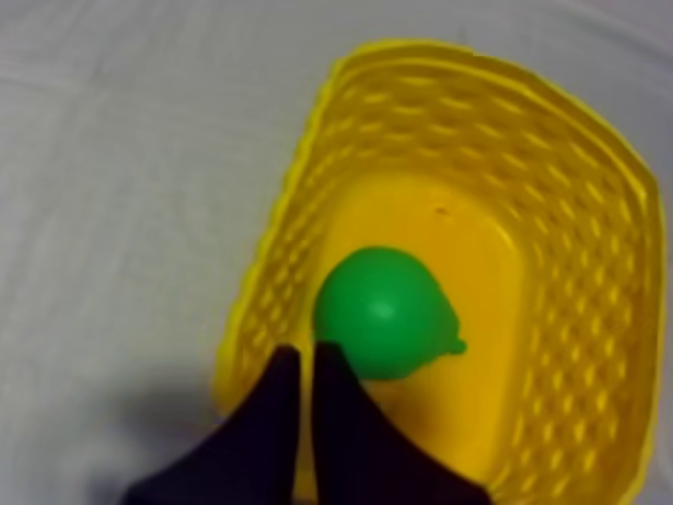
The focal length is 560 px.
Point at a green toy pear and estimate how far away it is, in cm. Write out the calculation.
Position in the image: (384, 315)
Edge pixels: (354, 252), (408, 376)
Size in pixels = sqrt((408 - 354)^2 + (376 - 252)^2) = 135 px
Real size ≈ 6.2 cm
Depth = focal length * real size / size in pixels = 560 * 6.2 / 135 = 25.7 cm
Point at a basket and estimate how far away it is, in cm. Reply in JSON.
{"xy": [460, 167], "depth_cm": 31.9}
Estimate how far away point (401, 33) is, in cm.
37.9
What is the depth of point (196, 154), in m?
0.31
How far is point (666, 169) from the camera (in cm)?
39.0
